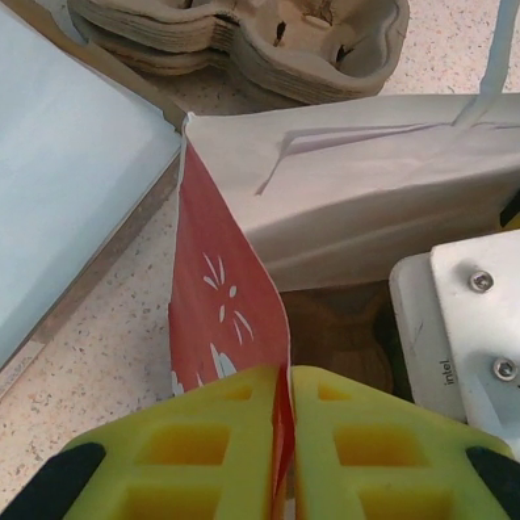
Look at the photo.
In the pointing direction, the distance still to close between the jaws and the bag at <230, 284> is 0.02 meters.
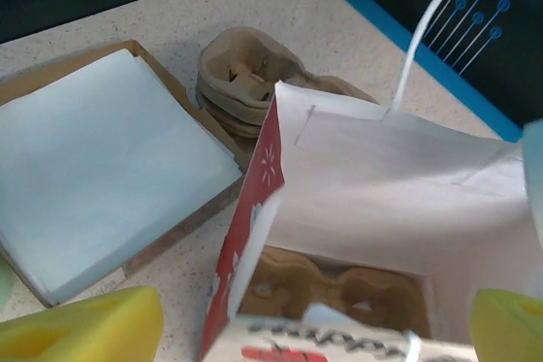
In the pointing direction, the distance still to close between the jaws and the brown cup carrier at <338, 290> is 0.21 meters.
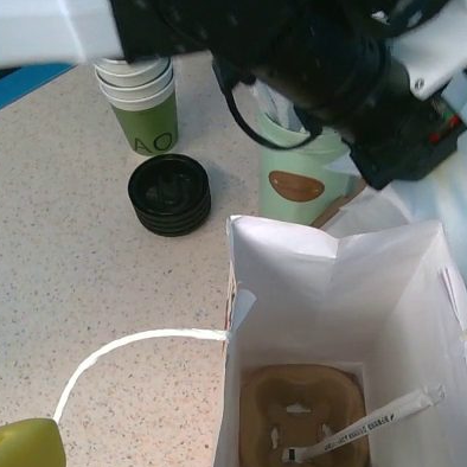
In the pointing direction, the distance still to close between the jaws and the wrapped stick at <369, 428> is 0.16 meters.
